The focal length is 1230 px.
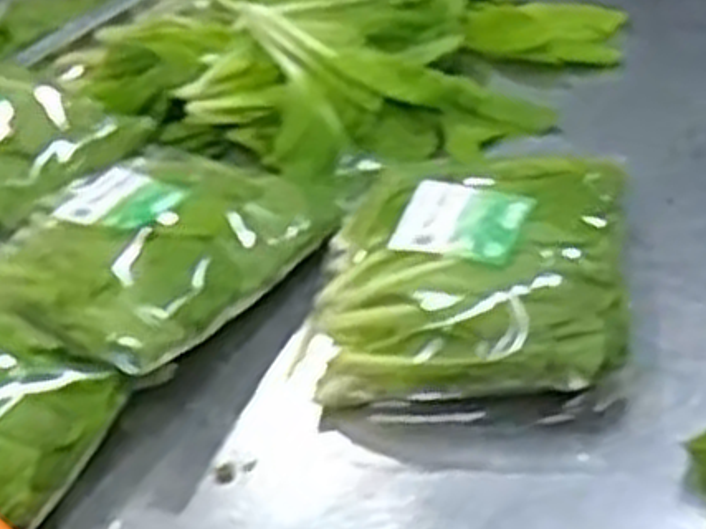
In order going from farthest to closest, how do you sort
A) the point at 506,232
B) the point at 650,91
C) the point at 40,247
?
1. the point at 650,91
2. the point at 40,247
3. the point at 506,232

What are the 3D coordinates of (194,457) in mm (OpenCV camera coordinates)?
(-96, 118, 773)

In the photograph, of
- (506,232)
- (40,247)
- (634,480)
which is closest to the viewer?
(634,480)

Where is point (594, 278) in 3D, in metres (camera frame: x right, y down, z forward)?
(0.148, 0.009, 0.748)

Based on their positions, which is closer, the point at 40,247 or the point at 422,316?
the point at 422,316

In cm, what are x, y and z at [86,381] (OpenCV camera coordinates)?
(-15.6, 6.9, 75.3)

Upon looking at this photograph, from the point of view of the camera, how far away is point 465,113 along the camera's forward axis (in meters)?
0.983

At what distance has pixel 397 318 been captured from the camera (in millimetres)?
760

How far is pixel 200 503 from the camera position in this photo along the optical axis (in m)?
0.741

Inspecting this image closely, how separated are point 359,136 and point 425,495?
0.320 metres

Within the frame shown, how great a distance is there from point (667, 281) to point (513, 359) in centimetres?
16.1

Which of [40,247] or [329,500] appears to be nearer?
[329,500]

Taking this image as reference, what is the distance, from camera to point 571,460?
72.7 cm

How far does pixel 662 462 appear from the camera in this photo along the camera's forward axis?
0.698 metres

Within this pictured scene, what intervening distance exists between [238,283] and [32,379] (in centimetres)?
13.9

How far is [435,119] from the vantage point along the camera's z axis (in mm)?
986

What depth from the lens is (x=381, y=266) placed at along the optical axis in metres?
0.785

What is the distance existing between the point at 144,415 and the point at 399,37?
0.376m

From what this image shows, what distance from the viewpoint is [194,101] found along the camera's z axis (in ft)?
3.260

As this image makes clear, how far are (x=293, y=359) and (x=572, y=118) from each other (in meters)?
0.321

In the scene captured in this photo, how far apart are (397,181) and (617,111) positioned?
0.230 m

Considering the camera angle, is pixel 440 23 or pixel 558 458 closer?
pixel 558 458

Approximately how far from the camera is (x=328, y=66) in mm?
954
